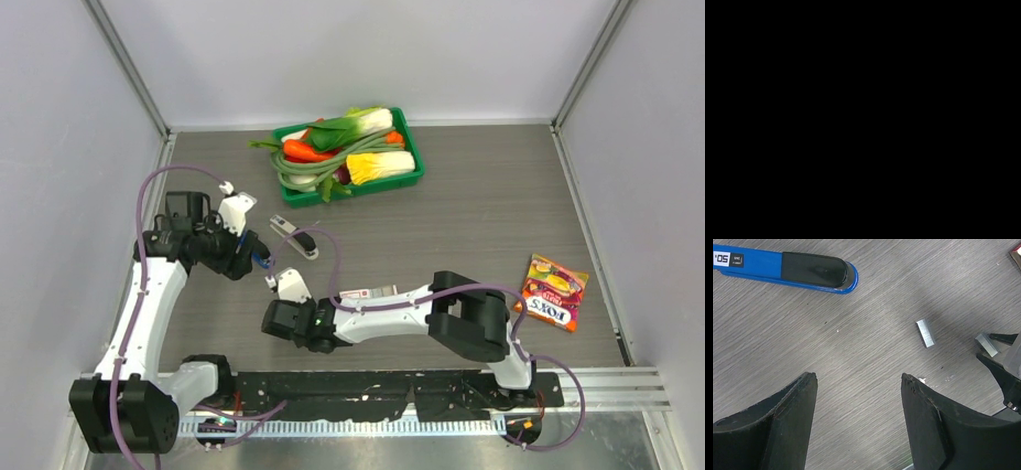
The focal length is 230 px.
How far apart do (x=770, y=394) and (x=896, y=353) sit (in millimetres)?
169

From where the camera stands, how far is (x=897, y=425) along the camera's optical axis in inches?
12.32

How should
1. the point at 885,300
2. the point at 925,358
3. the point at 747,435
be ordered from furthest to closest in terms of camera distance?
the point at 925,358 > the point at 885,300 > the point at 747,435

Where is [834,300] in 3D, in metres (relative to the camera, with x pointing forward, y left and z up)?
(0.266, 0.038, 0.063)

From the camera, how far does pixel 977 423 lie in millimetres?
67

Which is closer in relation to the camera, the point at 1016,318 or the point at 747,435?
the point at 747,435

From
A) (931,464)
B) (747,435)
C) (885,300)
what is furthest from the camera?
(885,300)

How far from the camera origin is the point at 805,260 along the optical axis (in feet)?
0.65

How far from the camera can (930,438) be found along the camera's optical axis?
3.46 inches

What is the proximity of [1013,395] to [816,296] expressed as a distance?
222 mm

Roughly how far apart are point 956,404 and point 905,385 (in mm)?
44

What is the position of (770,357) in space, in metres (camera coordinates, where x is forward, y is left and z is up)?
(0.280, 0.119, -0.004)

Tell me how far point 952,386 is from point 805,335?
0.20 meters

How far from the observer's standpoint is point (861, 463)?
1.069ft

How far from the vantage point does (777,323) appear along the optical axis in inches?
10.61

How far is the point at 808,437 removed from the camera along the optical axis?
0.13m

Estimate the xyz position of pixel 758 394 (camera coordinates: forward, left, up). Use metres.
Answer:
(0.291, 0.140, -0.051)

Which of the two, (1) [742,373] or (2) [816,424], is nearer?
(1) [742,373]

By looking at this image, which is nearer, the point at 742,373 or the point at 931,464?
the point at 931,464

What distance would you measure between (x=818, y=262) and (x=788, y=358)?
131mm

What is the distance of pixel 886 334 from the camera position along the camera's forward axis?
0.917 ft

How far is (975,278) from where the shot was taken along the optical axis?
0.877 feet

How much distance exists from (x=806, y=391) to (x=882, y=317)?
0.17 meters
